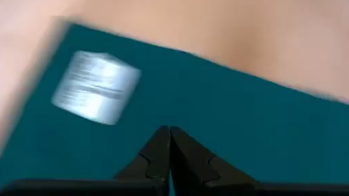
Prompt: Find the true width of the label at 94,87. A rough figure will do. Use a full sentence.
Response: A gripper closing on the label at 94,87 needs an opening of about 2 inches.

Prompt: What depth does the camera see the label at 94,87 at? A rough figure will do. Use a full sentence.
Response: From the lens, the label at 94,87 is about 7 inches away.

